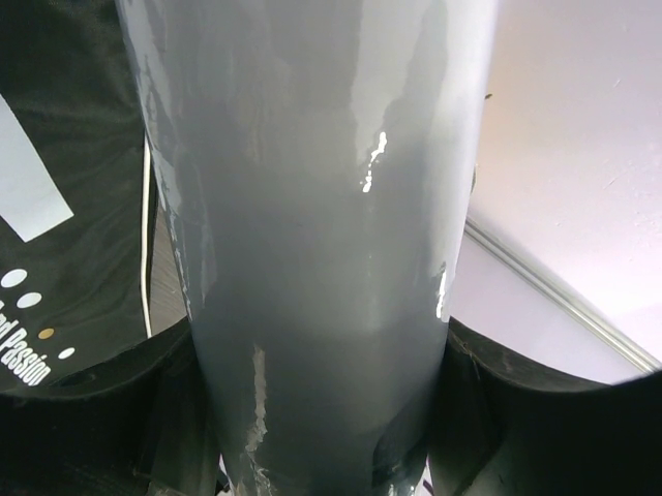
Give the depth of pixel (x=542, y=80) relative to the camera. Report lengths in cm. 62.8 cm
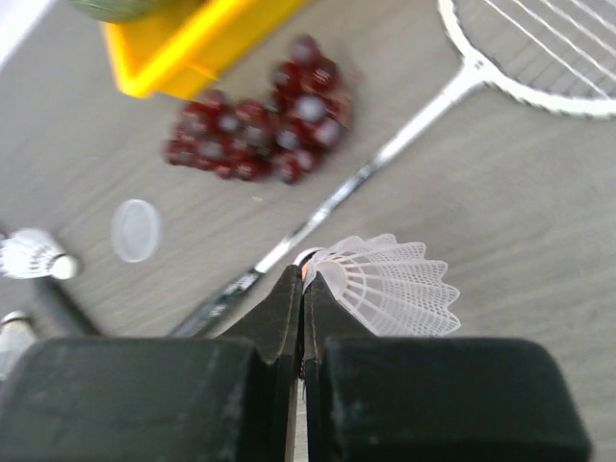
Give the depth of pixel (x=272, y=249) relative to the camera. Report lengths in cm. 31.0 cm
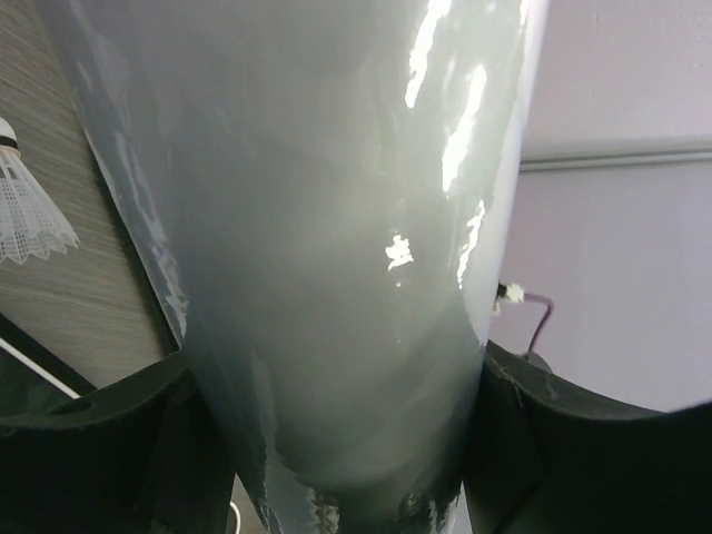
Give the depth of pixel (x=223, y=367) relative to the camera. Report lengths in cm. 7.8 cm
